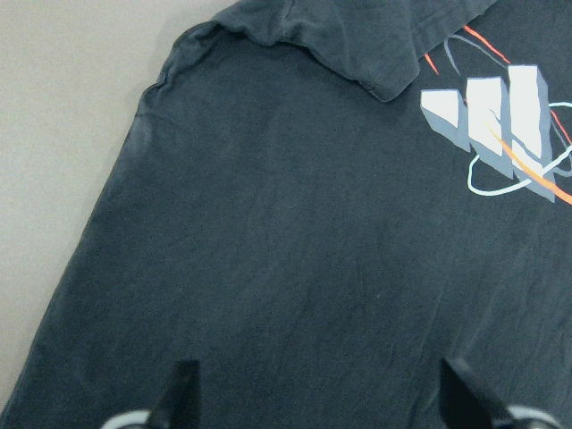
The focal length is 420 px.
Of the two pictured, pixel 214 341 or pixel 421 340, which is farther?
pixel 421 340

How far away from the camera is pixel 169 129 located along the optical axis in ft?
1.058

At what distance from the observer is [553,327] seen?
409 millimetres

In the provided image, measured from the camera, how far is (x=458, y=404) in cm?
12.5

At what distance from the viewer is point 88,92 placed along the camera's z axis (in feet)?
1.021

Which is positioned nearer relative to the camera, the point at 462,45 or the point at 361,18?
the point at 361,18

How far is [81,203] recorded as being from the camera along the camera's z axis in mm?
299

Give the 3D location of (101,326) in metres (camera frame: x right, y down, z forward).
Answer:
(-0.128, 0.076, 0.288)

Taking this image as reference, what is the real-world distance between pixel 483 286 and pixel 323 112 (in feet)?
0.717

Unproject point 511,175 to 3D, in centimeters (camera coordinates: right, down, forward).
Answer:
(21.8, -4.0, 40.2)

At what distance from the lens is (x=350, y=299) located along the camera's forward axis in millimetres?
342

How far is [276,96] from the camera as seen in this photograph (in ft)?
1.153

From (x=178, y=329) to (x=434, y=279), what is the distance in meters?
0.222

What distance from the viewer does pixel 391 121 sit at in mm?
376

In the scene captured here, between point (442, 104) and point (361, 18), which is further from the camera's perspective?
point (442, 104)

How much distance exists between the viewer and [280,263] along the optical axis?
0.331m

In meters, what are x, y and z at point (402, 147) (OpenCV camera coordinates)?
(0.104, -0.063, 0.374)

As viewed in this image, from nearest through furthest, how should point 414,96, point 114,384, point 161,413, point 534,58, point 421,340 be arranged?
point 161,413
point 114,384
point 421,340
point 414,96
point 534,58

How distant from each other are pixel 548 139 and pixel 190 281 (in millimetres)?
370

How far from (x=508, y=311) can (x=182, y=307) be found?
0.300 m

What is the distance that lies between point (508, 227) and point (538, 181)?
5.9cm

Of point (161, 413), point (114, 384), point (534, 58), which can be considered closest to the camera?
point (161, 413)

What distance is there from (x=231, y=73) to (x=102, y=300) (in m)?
0.202
